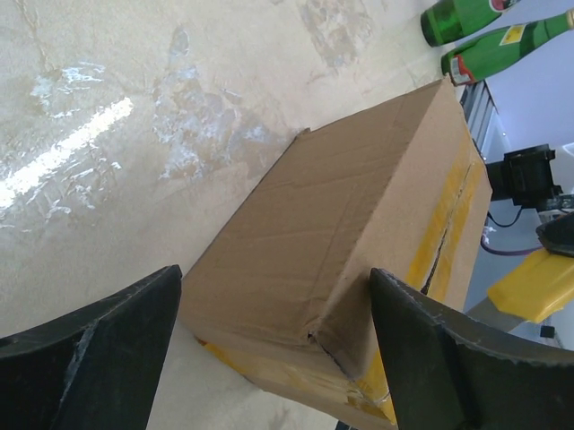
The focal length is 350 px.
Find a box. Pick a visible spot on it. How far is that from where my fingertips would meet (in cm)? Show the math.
Where the fingertips would meet: at (273, 275), depth ≈ 14.8 cm
Box: at (341, 233), depth ≈ 16.6 cm
Forward = object depth - fingertip depth = 16.6 - 14.8 = 1.8 cm
Right of the fingertips ≈ 3.1 cm
Down from the fingertips ≈ -1.7 cm
Total distance = √(forward² + right² + down²) = √(1.8² + 3.1² + (-1.7)²) = 4.0 cm
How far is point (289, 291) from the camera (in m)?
0.16
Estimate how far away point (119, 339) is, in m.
0.09
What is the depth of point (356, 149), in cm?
22.8
